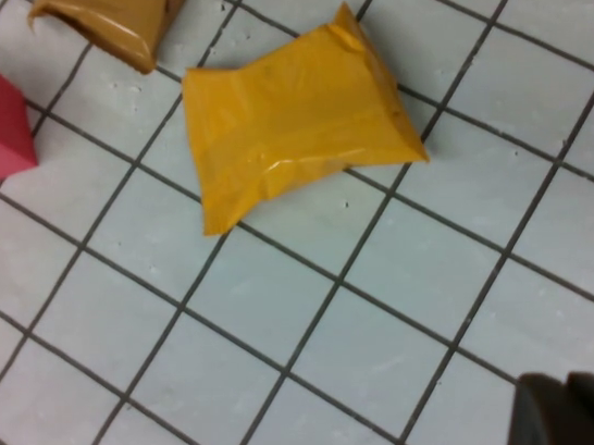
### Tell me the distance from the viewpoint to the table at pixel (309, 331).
25.0 cm

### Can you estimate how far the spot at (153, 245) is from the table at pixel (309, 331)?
7.2 cm

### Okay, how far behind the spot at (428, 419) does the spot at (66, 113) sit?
4.8 cm

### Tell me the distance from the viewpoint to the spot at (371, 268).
25.3 cm

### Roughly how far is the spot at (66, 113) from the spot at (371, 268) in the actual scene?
14.5 cm

